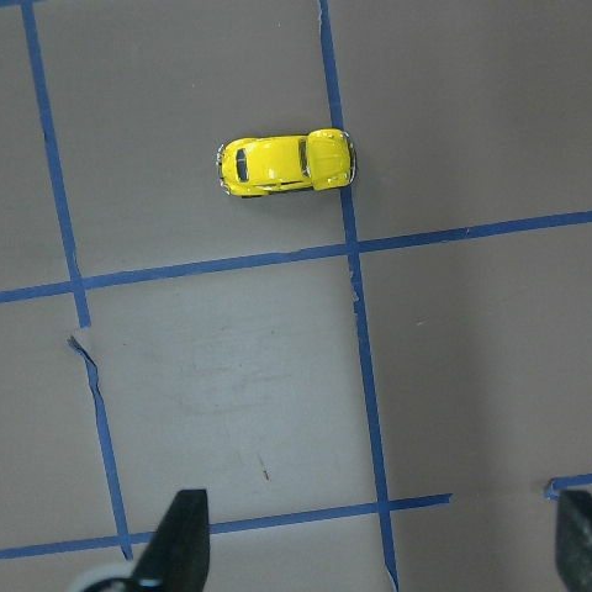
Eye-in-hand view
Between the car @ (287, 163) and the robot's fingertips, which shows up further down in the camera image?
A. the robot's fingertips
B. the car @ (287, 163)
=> A
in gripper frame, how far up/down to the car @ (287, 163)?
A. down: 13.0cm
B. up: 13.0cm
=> B
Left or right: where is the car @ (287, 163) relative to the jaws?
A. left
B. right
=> A
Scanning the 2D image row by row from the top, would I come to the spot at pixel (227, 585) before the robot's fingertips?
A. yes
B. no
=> B
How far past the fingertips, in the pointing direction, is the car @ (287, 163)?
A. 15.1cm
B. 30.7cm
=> B
